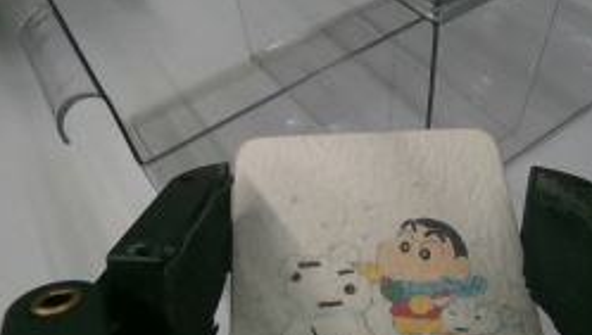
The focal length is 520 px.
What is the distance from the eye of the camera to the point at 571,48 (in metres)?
0.211

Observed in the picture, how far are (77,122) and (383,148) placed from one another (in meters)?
0.257

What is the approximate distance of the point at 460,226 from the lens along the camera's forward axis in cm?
9.0

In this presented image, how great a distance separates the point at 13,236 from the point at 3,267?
0.058 ft

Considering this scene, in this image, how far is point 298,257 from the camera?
0.090 metres

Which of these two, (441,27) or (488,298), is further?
(441,27)

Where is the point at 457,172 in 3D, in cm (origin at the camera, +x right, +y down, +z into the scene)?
(3.1, 0.1, 9.7)

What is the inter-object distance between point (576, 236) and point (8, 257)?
0.837ft

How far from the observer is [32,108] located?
324mm

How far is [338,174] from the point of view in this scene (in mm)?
96

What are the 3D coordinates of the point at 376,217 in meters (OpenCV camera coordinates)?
(0.014, 0.009, 0.091)

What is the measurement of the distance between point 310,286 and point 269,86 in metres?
0.227

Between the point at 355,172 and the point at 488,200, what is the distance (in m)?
0.025

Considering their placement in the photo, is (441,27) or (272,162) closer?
(272,162)

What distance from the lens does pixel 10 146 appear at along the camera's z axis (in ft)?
0.998

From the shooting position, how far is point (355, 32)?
1.064ft

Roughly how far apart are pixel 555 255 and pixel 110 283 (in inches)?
2.57

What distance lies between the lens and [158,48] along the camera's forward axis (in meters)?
0.278

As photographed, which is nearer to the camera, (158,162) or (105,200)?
(158,162)

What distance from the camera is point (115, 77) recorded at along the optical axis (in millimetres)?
272

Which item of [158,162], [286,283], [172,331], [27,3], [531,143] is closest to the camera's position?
[172,331]

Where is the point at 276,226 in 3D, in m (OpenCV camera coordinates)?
(-0.003, 0.010, 0.092)

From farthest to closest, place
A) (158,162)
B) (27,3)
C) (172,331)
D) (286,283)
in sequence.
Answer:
(27,3) > (158,162) > (286,283) > (172,331)
